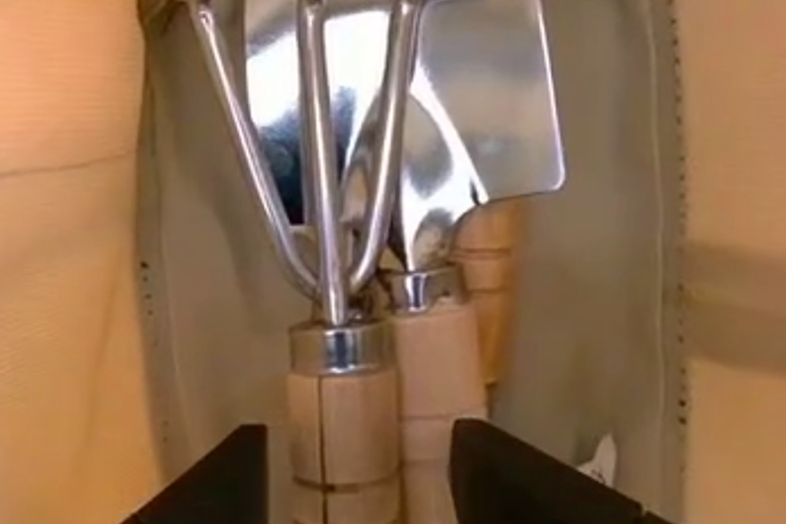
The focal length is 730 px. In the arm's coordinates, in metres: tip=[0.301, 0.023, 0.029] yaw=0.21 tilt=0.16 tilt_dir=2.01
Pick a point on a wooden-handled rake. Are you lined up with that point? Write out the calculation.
Wooden-handled rake: pixel (339, 357)
Where the gripper would land: (353, 446)
Gap right in the image ≈ -0.002 m
Gap up in the image ≈ 0.016 m
Image right, in the arm's axes = (cos(yaw), sin(yaw)) = (cos(0.21), sin(0.21)) = (0.978, 0.208)
Image up, in the arm's axes = (-sin(yaw), cos(yaw)) = (-0.208, 0.978)
Move = gap right × image right + gap up × image up = -0.002 × (0.978, 0.208) + 0.016 × (-0.208, 0.978) = (-0.005, 0.015) m
Target = tip + move = (0.301, 0.023) + (-0.005, 0.015) = (0.296, 0.038) m
Distance to move = √((-0.005)² + 0.015²) = 0.016 m
Lined up (within 0.02 m)? 0.016 < 0.02, so yes
